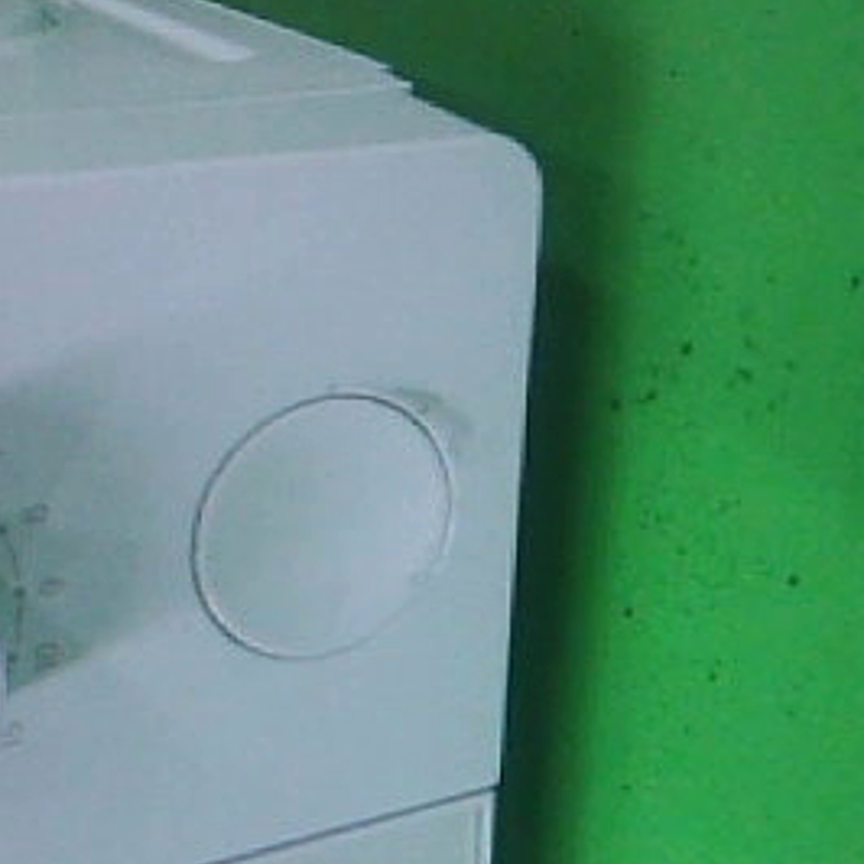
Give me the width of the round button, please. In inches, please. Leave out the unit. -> 1.4
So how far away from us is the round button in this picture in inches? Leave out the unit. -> 7.7
